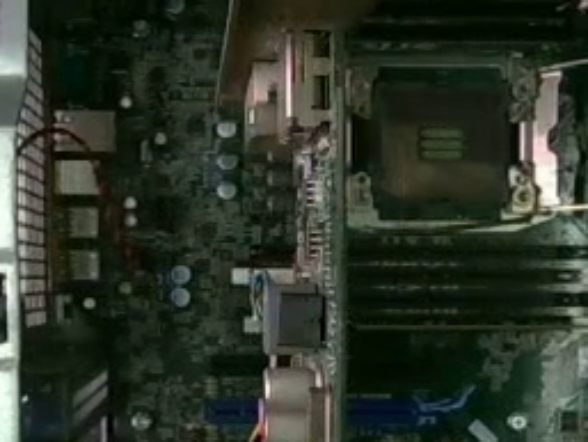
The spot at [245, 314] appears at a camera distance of 39.1 cm.
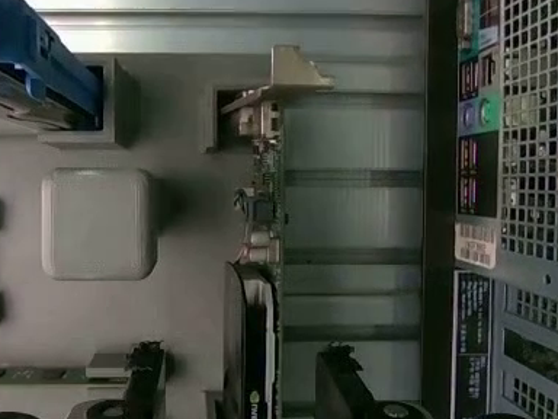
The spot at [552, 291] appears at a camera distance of 21.3 cm.
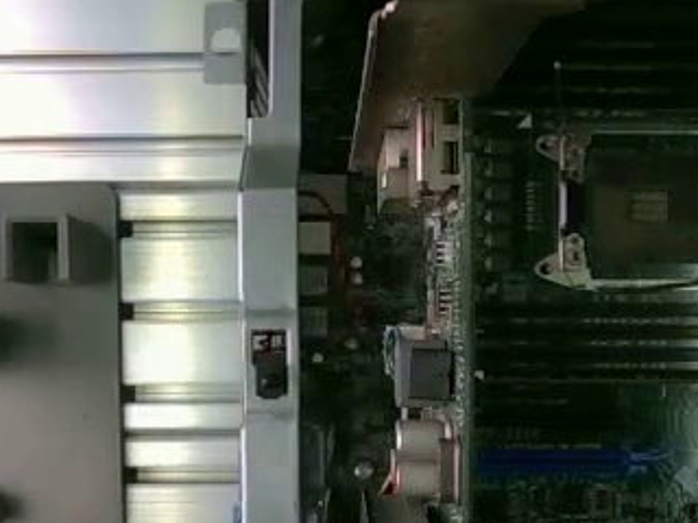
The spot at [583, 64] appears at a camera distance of 40.0 cm.
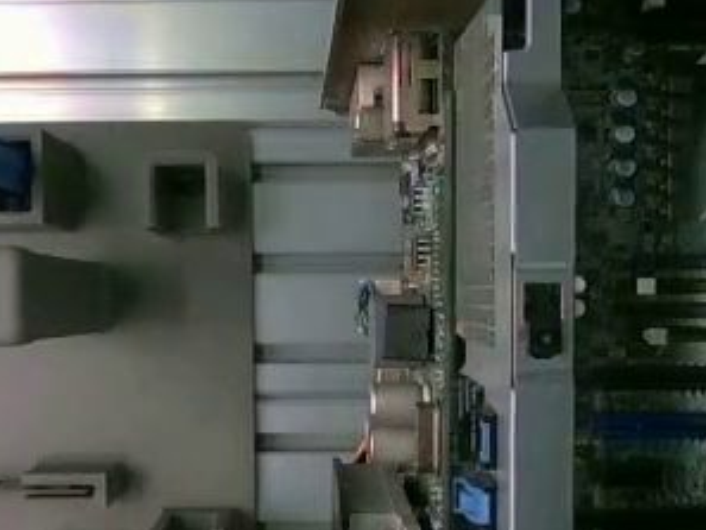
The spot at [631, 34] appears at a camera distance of 39.8 cm.
